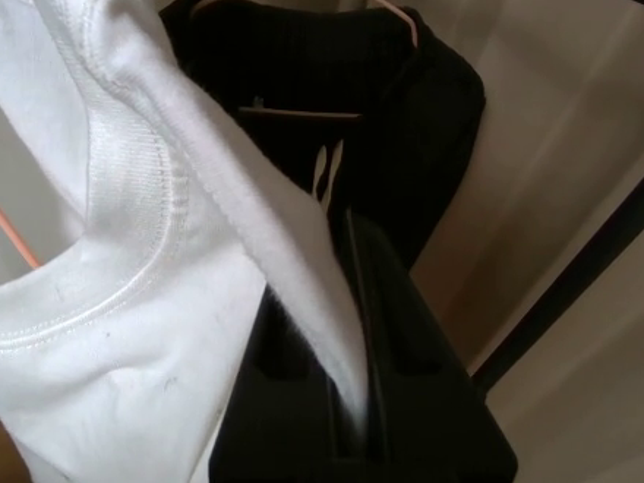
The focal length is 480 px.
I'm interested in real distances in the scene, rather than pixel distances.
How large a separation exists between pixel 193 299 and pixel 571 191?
0.566m

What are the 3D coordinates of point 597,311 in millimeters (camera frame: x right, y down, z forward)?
(358, 91, 628)

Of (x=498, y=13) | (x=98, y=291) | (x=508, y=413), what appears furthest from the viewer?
(x=508, y=413)

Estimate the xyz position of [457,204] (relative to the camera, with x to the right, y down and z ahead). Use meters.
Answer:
(0.205, -0.056, 0.732)

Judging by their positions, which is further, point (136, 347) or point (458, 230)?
point (458, 230)

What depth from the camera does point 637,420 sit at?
0.638 meters

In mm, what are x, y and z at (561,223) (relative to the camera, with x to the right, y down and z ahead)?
(301, -23, 611)

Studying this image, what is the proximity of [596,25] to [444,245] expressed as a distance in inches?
14.77

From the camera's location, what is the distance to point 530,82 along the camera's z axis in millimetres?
572

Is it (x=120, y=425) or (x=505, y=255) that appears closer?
(x=120, y=425)

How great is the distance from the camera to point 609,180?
54.7cm

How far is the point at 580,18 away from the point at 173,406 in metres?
0.549

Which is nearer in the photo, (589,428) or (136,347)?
(136,347)

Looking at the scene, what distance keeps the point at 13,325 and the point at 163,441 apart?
0.066 meters

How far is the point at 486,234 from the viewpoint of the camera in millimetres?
712

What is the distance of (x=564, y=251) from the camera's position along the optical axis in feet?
2.035

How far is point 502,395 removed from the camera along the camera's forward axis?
2.694ft

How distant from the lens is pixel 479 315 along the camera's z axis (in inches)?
30.60

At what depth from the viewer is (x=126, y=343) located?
152 mm

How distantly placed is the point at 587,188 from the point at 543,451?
46.5 centimetres

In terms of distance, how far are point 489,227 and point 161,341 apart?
0.632 meters

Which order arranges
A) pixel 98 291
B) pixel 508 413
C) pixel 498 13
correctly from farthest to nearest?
pixel 508 413 > pixel 498 13 > pixel 98 291

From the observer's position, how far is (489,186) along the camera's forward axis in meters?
0.677
